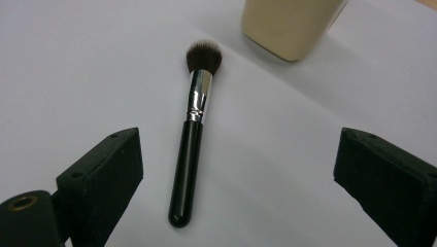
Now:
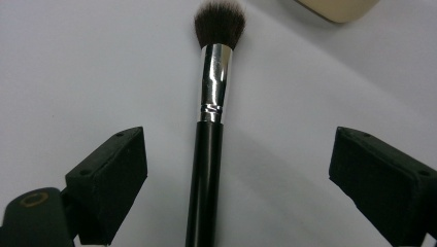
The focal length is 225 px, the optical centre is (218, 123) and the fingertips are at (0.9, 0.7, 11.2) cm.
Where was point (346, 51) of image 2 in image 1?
[298, 81]
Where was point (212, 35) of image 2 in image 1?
[198, 64]
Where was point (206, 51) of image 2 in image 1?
[193, 75]
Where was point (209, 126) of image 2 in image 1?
[190, 124]
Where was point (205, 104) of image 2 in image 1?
[190, 109]
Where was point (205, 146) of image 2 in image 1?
[188, 139]
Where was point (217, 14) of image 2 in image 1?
[202, 50]
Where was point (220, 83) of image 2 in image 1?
[201, 95]
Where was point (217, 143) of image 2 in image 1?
[198, 138]
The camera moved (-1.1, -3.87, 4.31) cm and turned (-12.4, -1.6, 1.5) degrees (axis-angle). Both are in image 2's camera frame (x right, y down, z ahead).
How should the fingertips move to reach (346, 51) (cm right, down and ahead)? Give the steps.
In image 1: (298, 81)
Lens distortion: small
With the camera's turn undone = (298, 81) rotated by (12.4, 1.6, -1.5) degrees = (309, 24)
Shift in x = 309 − 346 = -37 px
Pixels from centre = 309 − 218 = 91 px
Depth = (focal length × move right − pixels from centre × move ahead) ÷ shift = (225 × (-1.1) − 91 × 4.31) ÷ (-37) = (-247.5 − 392.21) ÷ (-37) = -639.71 ÷ (-37) = 17.3 cm
Right of the camera ≈ 10.0 cm
Down from the camera ≈ -5.6 cm
Offset = (right, down, depth) − fingertips = (10.0, -5.6, 17.3) − (0.9, 0.7, 11.2) = (9.1, -6.3, 6.1) cm
Between the fingers? no
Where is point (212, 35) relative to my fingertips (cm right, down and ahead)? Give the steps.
In image 1: (198, 64)
Lens distortion: small
With the camera's turn undone = (198, 64) rotated by (12.4, 1.6, -1.5) degrees = (201, 9)
Shift in y = 9 − 35 = -26 px
Pixels from centre = 9 − 123 = -114 px
Depth = (focal length × move down − pixels from centre × move ahead) ÷ shift = (225 × (-3.87) − (-114) × 4.31) ÷ (-26) = (-870.75 − (-491.34)) ÷ (-26) = -379.41 ÷ (-26) = 14.6 cm
Right of the camera = (x − centre x) × depth ÷ focal length = (212 − 218) × 14.6 ÷ 225 = -0.4 cm
Down from the camera = (y − centre y) × depth ÷ focal length = (35 − 123) × 14.6 ÷ 225 = -5.7 cm
Offset = (right, down, depth) − fingertips = (-0.4, -5.7, 14.6) − (0.9, 0.7, 11.2) = (-1.3, -6.4, 3.4) cm
Between the fingers? no
